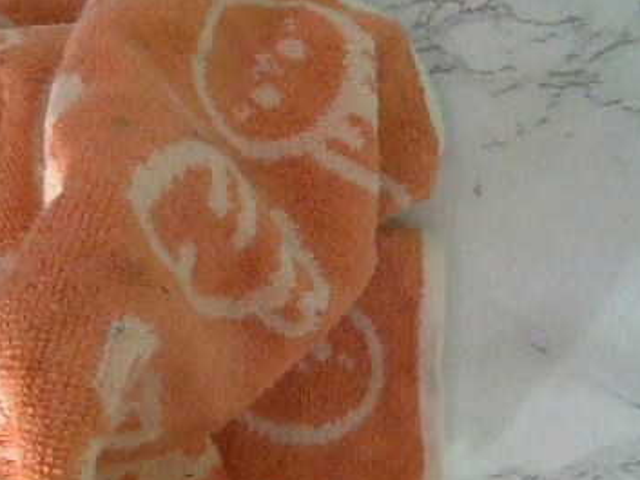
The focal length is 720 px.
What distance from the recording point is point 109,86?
0.440 feet

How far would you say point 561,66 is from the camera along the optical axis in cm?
20.1

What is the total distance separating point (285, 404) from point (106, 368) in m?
0.077

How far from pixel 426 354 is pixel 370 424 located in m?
0.024

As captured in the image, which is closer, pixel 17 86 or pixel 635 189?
pixel 17 86

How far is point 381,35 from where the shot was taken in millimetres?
178

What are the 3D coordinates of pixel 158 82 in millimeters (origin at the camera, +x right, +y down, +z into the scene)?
(-33, -32, 142)

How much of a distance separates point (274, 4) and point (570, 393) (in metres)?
0.126

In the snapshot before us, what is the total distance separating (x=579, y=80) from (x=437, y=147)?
43mm

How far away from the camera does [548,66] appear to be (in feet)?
0.660

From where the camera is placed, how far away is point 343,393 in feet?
0.610

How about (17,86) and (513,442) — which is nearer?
(17,86)

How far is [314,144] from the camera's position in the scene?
0.535 ft

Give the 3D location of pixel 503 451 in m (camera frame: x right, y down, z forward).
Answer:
(0.049, 0.057, 0.198)

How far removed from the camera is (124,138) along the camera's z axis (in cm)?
12.8

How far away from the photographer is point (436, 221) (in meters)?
0.203

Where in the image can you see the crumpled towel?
(191, 223)

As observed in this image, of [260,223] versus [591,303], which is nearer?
[260,223]
